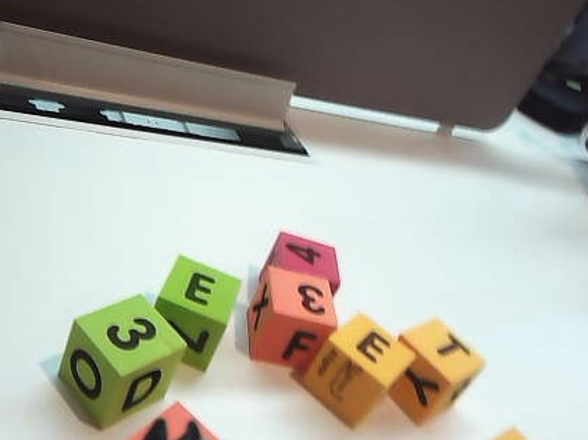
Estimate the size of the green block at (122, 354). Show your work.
Physical span ≈ 6.8 cm
Opposite edges: (74, 392), (166, 322)
Span in pixels = √((166 − 74)² + (392 − 322)²) = 116 px
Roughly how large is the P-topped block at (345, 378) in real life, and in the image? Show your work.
Physical span ≈ 6.9 cm
Opposite edges: (324, 405), (385, 331)
Span in pixels = √((385 − 324)² + (405 − 331)²) = 96 px
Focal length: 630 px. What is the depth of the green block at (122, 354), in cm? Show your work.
Distance = focal length × physical span ÷ span in pixels = 630 × 6.8 ÷ 116 = 36.9 cm
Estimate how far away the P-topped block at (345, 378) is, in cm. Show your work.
Distance = focal length × physical span ÷ span in pixels = 630 × 6.9 ÷ 96 = 45.3 cm
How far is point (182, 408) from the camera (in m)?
0.344
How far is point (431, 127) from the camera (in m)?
1.039
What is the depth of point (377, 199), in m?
0.756
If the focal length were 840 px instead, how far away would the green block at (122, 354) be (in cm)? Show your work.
Distance = focal length × physical span ÷ span in pixels = 840 × 6.8 ÷ 116 = 49.2 cm
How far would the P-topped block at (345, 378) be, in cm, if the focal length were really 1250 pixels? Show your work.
Distance = focal length × physical span ÷ span in pixels = 1250 × 6.9 ÷ 96 = 89.8 cm
